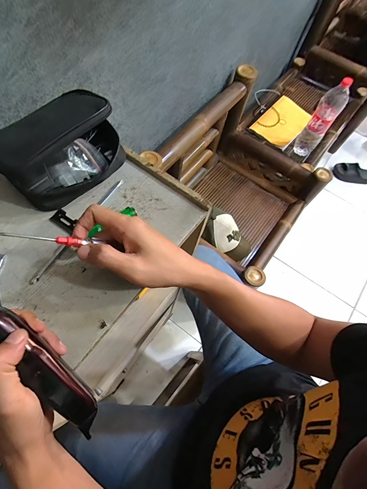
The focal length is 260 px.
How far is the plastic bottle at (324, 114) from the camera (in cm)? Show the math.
Opposite edges: (350, 77), (292, 158)
True size ≈ 42.3 cm
Size in the image = sqrt((350 - 292)^2 + (158 - 77)^2) = 100 px
Depth = focal length * true size / size in the image = 260 * 42.3 / 100 = 110.0 cm
